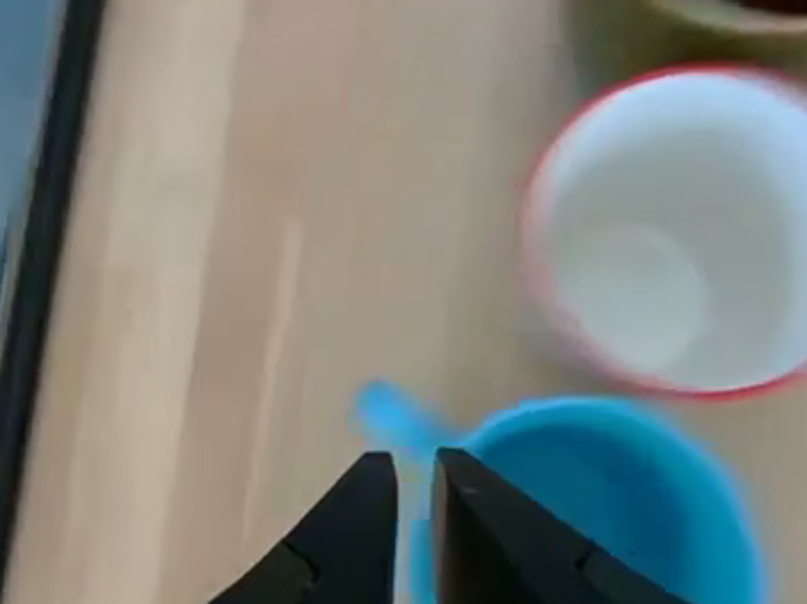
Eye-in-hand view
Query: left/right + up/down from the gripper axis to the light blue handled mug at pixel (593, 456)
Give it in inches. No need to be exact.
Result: Right by 3 in and down by 2 in
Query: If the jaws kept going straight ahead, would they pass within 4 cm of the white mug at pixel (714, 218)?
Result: No
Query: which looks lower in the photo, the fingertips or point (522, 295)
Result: The fingertips
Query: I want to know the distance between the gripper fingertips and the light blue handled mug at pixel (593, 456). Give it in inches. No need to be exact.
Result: 5 in
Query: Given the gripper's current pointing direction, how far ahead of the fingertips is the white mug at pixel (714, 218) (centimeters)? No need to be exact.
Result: 10 cm
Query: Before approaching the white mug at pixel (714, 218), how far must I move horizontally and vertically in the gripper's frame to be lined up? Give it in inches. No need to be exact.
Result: Right by 3 in and up by 1 in
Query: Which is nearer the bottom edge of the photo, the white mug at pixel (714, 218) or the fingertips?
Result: The fingertips
